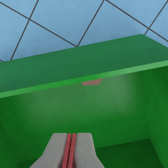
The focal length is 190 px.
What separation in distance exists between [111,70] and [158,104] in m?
0.072

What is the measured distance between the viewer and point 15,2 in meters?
0.168

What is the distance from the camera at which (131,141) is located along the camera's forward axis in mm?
221

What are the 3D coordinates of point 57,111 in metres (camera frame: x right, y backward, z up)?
(-0.028, -0.206, -0.029)

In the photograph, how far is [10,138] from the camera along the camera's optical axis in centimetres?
22.0

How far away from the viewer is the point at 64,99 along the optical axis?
0.201 meters

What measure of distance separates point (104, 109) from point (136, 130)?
1.82 inches

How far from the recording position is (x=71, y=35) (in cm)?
17.9

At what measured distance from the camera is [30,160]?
0.757ft

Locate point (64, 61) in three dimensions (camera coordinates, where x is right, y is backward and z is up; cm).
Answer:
(-1.4, -14.2, 1.6)

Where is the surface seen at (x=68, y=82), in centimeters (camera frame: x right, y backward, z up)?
(-0.8, -10.6, 0.1)

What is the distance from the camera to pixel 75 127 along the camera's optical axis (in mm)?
214

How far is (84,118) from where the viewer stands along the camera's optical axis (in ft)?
0.687

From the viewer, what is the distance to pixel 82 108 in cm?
20.5
